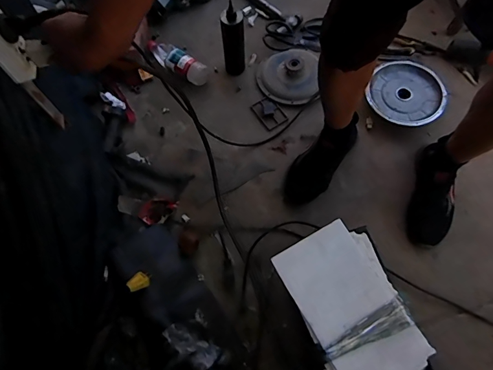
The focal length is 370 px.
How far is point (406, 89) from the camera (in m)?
1.035
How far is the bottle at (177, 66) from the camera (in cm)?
111.0
